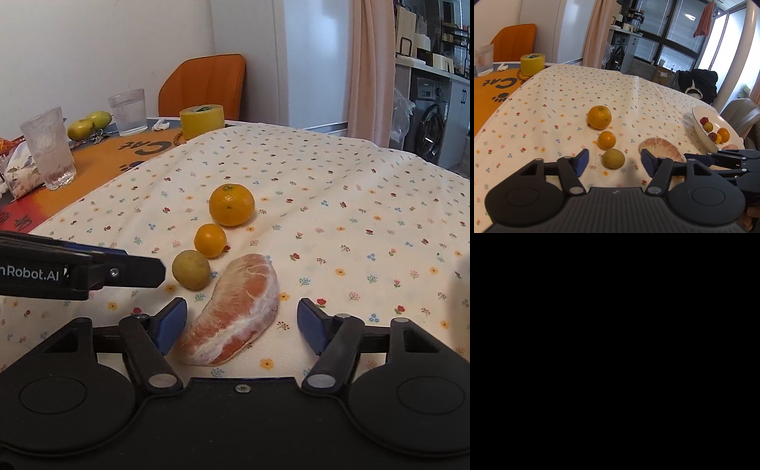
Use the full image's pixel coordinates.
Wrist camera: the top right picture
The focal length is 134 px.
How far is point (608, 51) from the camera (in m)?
1.319
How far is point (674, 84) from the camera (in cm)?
120.0
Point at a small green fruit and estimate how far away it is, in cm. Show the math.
Pixel: (614, 158)
Edges: (602, 159), (625, 159)
Span in the image = 625 - 602 = 23 px
Physical span ≈ 2.9 cm
Depth = focal length * physical span / span in the image = 134 * 2.9 / 23 = 16.9 cm
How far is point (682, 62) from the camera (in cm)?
233.8
